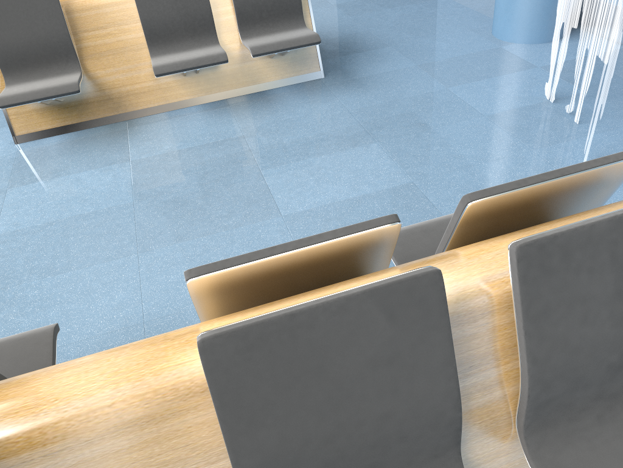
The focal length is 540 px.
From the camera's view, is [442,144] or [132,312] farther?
[442,144]

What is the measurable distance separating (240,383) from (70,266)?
75.7 inches

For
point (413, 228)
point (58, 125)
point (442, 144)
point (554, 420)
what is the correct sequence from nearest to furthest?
1. point (554, 420)
2. point (413, 228)
3. point (442, 144)
4. point (58, 125)

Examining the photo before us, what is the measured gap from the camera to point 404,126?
3.42m

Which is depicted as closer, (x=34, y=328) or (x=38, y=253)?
(x=34, y=328)

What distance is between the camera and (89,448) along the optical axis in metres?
1.04

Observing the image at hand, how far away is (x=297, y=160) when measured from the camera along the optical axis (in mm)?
3213

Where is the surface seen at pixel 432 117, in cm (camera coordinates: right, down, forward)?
(78, -75, 348)

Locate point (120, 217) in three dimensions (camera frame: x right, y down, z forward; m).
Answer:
(-1.03, -0.09, 2.92)

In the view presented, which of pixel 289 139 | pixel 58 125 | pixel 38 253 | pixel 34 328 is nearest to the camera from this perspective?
pixel 34 328

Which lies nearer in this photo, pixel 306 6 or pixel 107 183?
pixel 107 183

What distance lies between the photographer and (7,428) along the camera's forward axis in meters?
1.01

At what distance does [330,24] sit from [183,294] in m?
3.69

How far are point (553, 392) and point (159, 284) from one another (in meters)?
1.76

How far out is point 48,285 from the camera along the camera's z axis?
2527 mm

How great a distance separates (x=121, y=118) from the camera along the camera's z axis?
12.7ft

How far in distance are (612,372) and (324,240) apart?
2.41 feet

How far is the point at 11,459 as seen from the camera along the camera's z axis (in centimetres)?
101

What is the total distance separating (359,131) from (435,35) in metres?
1.82

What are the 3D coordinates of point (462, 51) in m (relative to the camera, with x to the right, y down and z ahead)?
(1.21, -1.46, 4.32)

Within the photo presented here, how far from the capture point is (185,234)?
274 cm

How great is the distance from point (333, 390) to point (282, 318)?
19 centimetres

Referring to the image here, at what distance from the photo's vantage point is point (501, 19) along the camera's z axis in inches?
171
